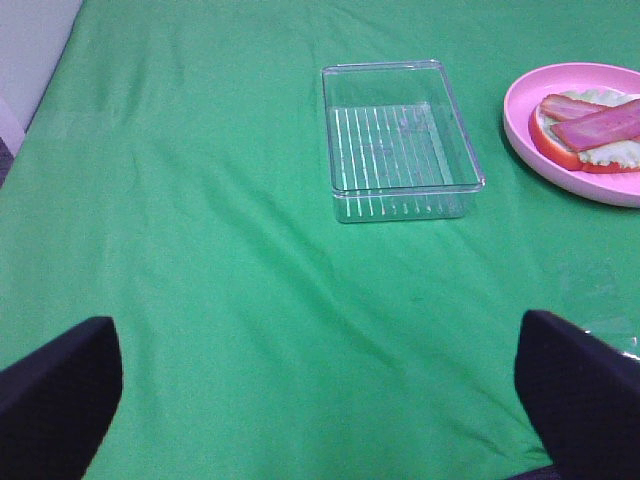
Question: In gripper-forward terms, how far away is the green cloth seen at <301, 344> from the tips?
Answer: 0.223 m

